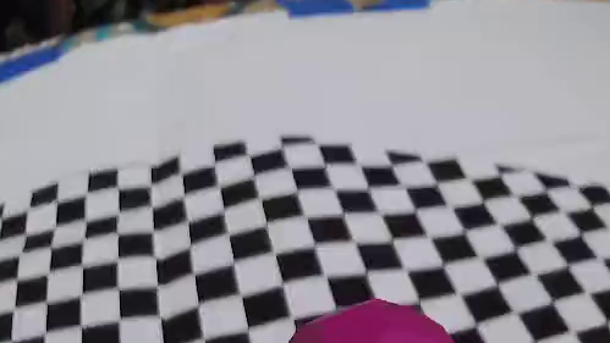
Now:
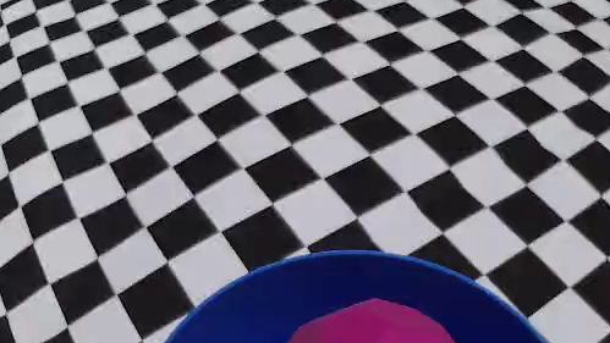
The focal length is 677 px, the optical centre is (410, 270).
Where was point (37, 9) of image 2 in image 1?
[324, 163]
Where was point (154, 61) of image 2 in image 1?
[455, 280]
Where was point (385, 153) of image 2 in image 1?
out of view
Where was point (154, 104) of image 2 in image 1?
[456, 330]
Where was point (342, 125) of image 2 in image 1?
out of view
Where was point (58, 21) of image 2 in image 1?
[349, 189]
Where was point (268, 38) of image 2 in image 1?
[561, 289]
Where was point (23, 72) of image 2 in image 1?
[315, 240]
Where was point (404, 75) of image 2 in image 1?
out of view
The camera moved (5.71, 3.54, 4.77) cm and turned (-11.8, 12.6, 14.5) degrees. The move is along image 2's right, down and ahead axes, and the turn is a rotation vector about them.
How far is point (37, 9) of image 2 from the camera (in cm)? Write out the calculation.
In image 1: (324, 163)
Lens distortion: too large to triangulate
Depth ≈ 28.4 cm
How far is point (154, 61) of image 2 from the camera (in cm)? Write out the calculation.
In image 1: (455, 280)
Lens distortion: too large to triangulate
Depth ≈ 26.2 cm
